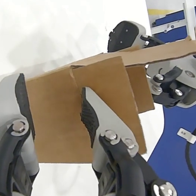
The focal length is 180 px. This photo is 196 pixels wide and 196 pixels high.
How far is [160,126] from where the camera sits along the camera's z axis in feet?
2.094

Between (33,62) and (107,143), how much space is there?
0.159m

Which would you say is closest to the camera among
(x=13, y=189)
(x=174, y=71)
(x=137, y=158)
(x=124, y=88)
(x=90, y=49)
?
(x=13, y=189)

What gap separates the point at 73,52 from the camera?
0.276 m

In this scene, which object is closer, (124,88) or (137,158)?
(137,158)

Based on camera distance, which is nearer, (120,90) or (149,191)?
(149,191)

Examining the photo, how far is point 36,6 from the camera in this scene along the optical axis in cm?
21.6

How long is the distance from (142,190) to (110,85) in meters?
0.076

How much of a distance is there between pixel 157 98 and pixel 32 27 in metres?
0.174

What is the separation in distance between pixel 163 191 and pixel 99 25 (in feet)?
1.063

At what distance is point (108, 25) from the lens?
14.76 inches

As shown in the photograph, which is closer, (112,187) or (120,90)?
(112,187)

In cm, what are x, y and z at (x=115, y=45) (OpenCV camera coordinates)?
(2.4, -7.6, 26.6)

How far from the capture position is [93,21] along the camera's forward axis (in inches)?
12.92

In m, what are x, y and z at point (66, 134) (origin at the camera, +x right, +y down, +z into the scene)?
(-0.027, 0.032, 0.154)

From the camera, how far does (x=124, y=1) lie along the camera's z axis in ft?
1.487

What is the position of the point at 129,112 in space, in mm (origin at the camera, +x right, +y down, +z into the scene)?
(22, 10, 134)

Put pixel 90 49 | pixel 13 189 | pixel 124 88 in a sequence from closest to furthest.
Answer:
pixel 13 189
pixel 124 88
pixel 90 49

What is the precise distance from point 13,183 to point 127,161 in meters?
0.049

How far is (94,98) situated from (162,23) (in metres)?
3.016

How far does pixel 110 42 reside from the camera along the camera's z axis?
0.270m

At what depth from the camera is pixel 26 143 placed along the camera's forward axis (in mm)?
83

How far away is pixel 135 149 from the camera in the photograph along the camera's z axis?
0.093m
